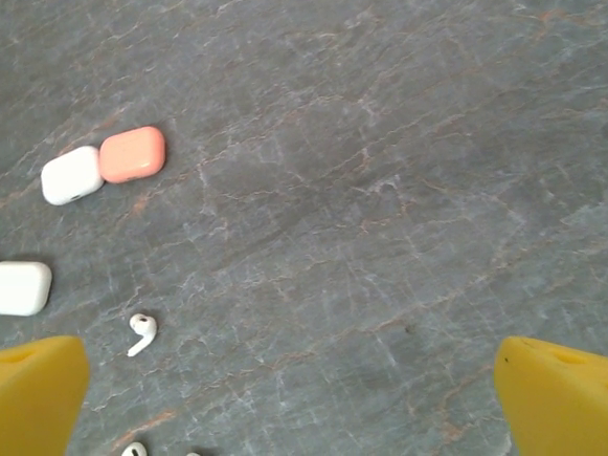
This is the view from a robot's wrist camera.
will need to grip the white case at pixel [69, 177], how wide is it
(1) 5.6 cm (2) 3.8 cm (3) 2.5 cm (4) 1.7 cm
(1)
Which would the camera see as farther away: the white case at pixel [69, 177] or the white earbud at pixel [141, 324]?
(1) the white earbud (2) the white case
(2)
